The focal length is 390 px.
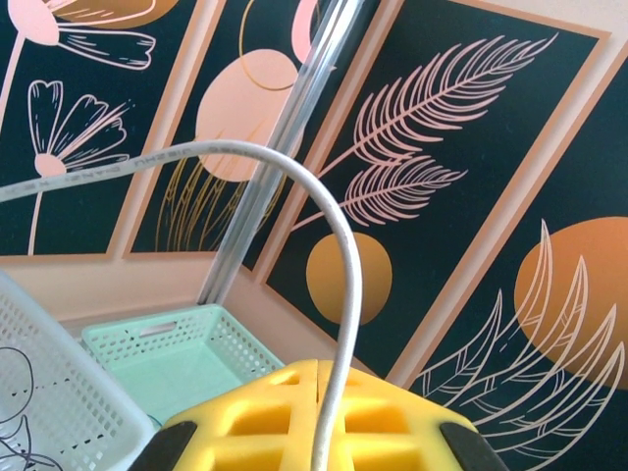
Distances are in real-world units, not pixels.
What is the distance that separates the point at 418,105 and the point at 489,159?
0.151 meters

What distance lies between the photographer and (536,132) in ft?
1.847

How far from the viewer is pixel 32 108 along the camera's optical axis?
0.448 metres

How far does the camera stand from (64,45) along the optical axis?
43.8 centimetres

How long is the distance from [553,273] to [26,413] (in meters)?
0.690

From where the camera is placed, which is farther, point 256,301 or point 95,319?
point 256,301

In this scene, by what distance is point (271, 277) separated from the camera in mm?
817

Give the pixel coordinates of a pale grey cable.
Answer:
[348, 286]

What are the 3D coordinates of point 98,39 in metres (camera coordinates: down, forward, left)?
(-0.238, 0.461, 0.256)

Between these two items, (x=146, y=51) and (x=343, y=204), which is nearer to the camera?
(x=146, y=51)

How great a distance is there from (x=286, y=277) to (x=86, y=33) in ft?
1.696

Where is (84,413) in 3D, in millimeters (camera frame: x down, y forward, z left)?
(189, 412, 244)

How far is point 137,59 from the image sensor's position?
1.662ft

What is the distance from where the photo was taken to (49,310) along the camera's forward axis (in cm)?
60.1

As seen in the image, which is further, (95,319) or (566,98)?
(95,319)

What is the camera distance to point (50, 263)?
563 mm

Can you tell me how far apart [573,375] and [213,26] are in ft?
2.341

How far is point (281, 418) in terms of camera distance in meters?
0.072
